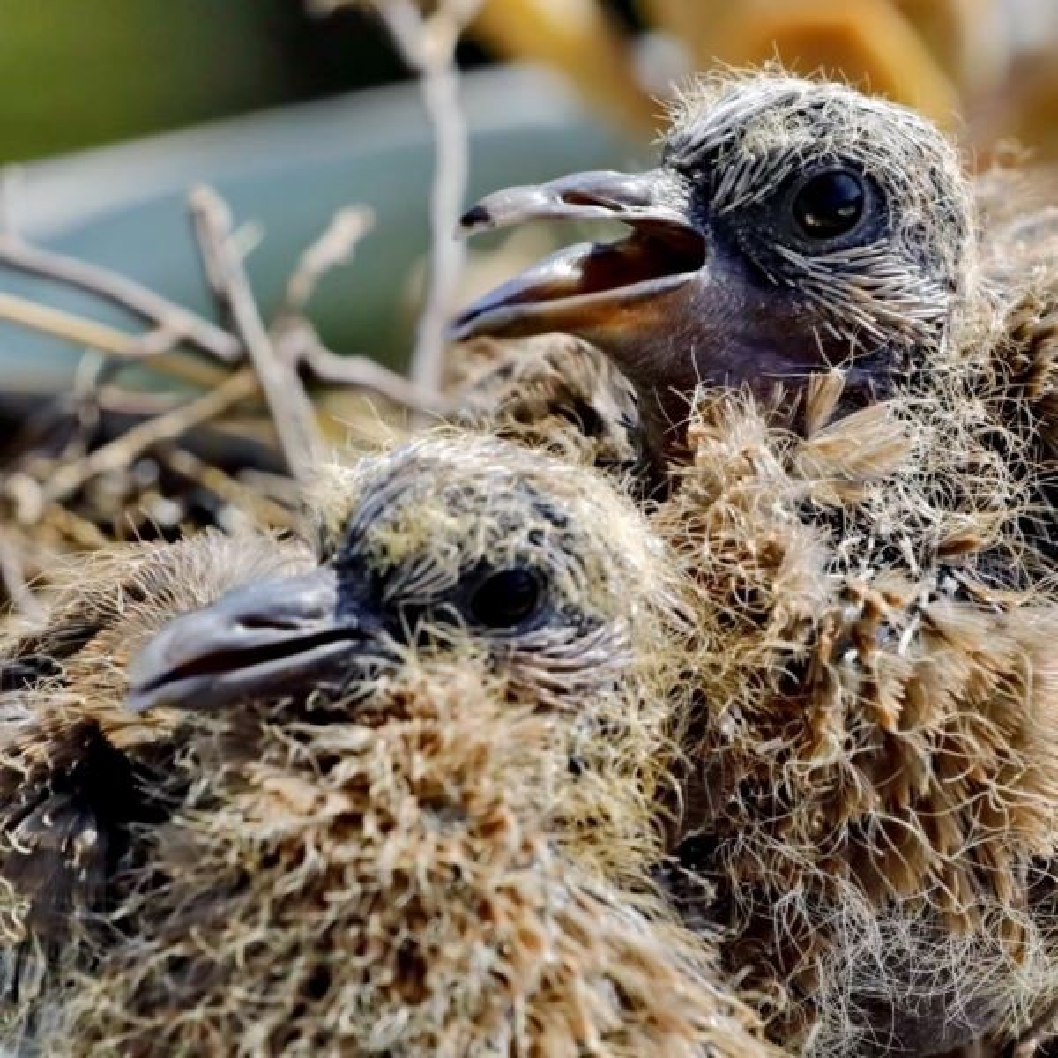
Kindly provide the distance between the baby bird at (x=753, y=251) and the downy chick at (x=847, y=542). Answer in cm. Leave out the unit. -> 2.6
What's the z-distance of the downy chick at (x=847, y=542) from the camera? Answer in cm. Leave out the unit. -> 20.6
Quick one: depth of the baby bird at (x=753, y=251)? Answer in cm. Leave out the unit. -> 21.7
